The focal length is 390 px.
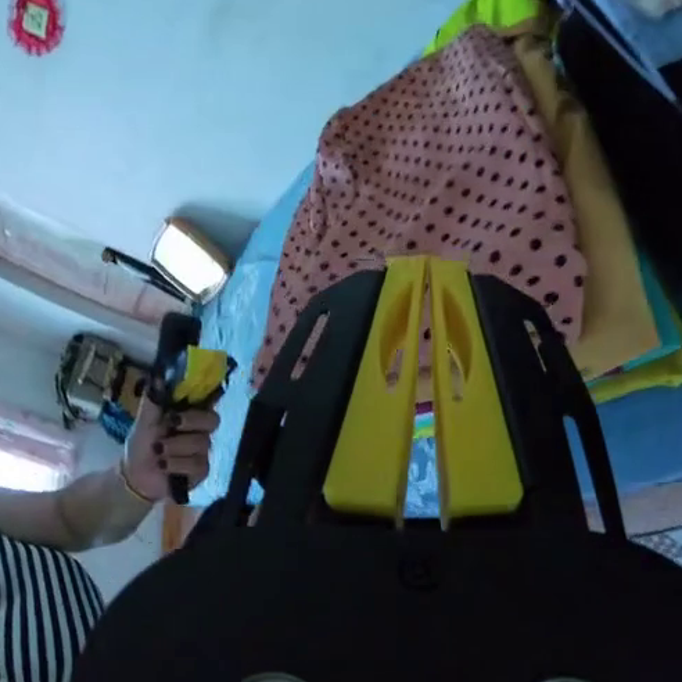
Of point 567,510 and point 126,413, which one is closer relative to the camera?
point 567,510

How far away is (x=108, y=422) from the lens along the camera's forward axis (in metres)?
2.774

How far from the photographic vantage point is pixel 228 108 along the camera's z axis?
3.234ft

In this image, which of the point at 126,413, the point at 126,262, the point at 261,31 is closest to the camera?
the point at 261,31

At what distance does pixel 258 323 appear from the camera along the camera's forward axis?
1.099 meters

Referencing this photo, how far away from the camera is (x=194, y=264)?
5.104ft

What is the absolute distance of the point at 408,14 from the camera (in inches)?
26.86

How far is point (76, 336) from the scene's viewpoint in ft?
8.438

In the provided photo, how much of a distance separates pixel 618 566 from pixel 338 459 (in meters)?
0.050

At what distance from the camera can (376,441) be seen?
7.3cm

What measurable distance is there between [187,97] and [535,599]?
4.124ft

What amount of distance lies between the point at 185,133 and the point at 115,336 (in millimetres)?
1942

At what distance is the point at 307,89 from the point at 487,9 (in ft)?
1.973

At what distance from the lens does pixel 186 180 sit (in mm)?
1256

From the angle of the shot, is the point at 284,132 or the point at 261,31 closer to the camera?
the point at 261,31

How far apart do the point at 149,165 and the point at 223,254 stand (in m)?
0.462

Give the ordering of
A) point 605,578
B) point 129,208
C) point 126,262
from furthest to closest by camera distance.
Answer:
point 126,262 → point 129,208 → point 605,578

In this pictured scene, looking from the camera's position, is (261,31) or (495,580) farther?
(261,31)

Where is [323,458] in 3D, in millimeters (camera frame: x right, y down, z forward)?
(-4, 21, 71)

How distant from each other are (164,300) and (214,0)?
5.782ft

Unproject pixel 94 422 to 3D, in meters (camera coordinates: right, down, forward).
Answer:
(-2.090, 0.738, 3.009)

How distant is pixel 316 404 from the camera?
7.9 centimetres

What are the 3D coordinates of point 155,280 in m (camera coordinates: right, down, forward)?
(-0.930, -0.265, 1.845)
